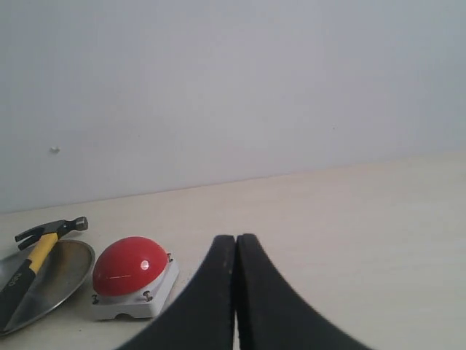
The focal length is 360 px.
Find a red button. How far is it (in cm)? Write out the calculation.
Pixel: (133, 262)
Edge pixels: (115, 242), (139, 289)
Span in pixels = sqrt((139 - 115)^2 + (289 - 242)^2) = 53 px
Physical span ≈ 6.7 cm
Distance = focal length * physical span / span in pixels = 360 * 6.7 / 53 = 45.5 cm
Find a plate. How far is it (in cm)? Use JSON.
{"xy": [68, 264], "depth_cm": 55.0}
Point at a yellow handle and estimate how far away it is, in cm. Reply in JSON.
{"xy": [47, 240], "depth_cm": 58.1}
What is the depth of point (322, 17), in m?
0.589
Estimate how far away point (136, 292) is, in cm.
41.4
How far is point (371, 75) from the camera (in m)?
0.622
